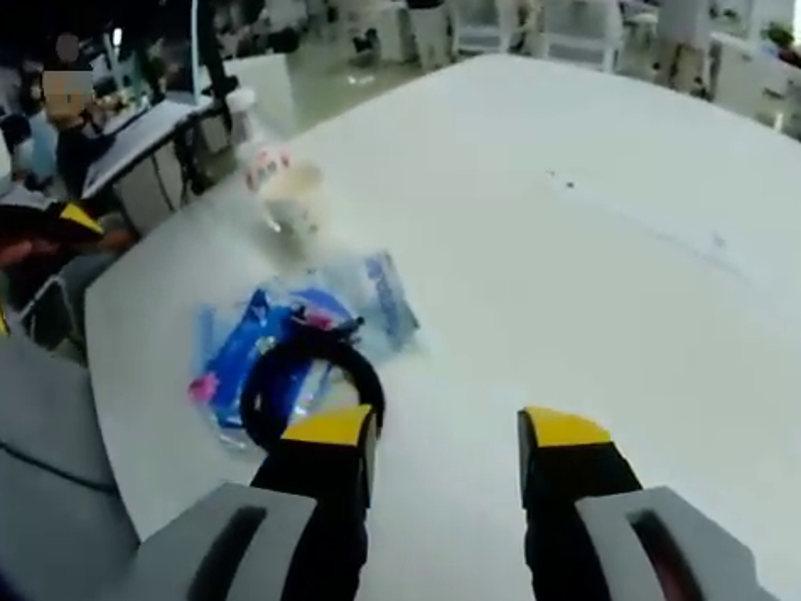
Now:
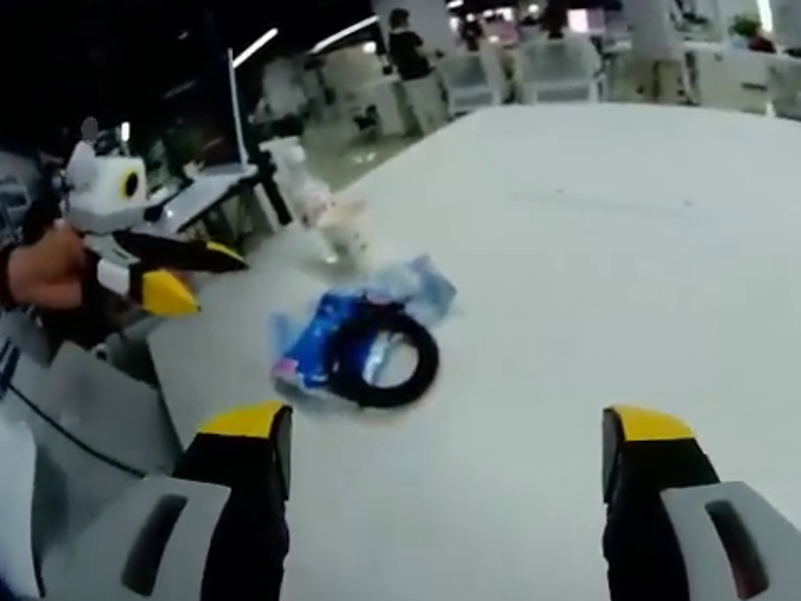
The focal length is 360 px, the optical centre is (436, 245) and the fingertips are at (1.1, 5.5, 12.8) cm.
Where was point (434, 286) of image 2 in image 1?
[390, 308]
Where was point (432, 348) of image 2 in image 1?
[376, 391]
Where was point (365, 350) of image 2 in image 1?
[294, 387]
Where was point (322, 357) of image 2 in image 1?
[244, 386]
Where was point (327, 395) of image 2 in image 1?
[245, 444]
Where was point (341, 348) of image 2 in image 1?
[266, 379]
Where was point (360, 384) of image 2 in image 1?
[284, 432]
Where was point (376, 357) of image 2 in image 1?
[309, 395]
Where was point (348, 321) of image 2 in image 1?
[278, 341]
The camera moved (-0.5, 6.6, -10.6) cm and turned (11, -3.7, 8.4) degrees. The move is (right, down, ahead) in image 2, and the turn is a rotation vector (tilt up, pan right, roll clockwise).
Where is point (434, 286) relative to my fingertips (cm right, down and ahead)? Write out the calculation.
In image 1: (390, 308)
Lens distortion: small
Without the rotation = (390, 308) rotated by (-11, 3.7, -8.4) degrees = (427, 387)
Shift in y = 387 - 286 = 101 px
Pixels from centre = 387 - 245 = 142 px
Depth = (focal length · move down - pixels from centre · move ahead) / shift = (360 · 6.6 - 142 · (-10.6)) / 101 = (2376 - (-1505.2)) / 101 = 3881.2 / 101 = 38.4 cm
Right of the camera = (x - centre x) · depth / focal length = (434 - 436) · 38.4 / 360 = -0.2 cm
Down from the camera = (y - centre y) · depth / focal length = (286 - 245) · 38.4 / 360 = 4.4 cm
From the fingertips = (right, down, depth) - fingertips = (-0.2, 4.4, 38.4) - (1.1, 5.5, 12.8) = (-1.3, -1.1, 25.6) cm
Would the fingertips close on that exact spot? no
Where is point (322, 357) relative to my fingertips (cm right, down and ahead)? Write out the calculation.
In image 1: (244, 386)
Lens distortion: too large to triangulate
Estimated depth ≈ 32.4 cm
Right of the camera ≈ -11.0 cm
Down from the camera ≈ 10.8 cm
From the fingertips = (right, down, depth) - fingertips = (-11.0, 10.8, 32.4) - (1.1, 5.5, 12.8) = (-12.1, 5.3, 19.6) cm
Would the fingertips close on that exact spot? no
